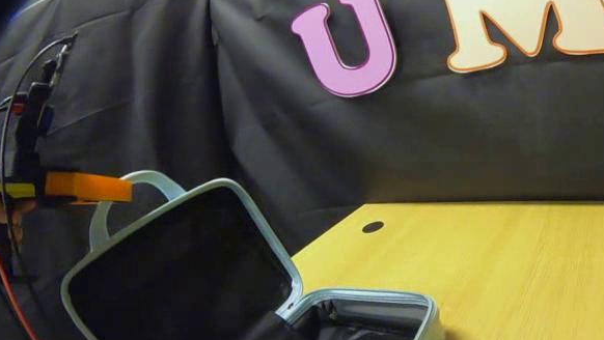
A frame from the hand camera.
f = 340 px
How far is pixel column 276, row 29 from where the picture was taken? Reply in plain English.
That's 35.1 inches.
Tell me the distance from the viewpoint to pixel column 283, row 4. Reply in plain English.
I'd say 33.8 inches.
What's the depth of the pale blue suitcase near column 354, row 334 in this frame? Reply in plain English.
I'd estimate 17.0 inches.
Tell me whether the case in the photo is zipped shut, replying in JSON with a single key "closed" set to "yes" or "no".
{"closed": "no"}
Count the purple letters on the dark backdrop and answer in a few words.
One purple letter
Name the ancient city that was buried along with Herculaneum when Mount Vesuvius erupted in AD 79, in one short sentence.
The city was Pompeii.
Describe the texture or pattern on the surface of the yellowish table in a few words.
Light wood grain
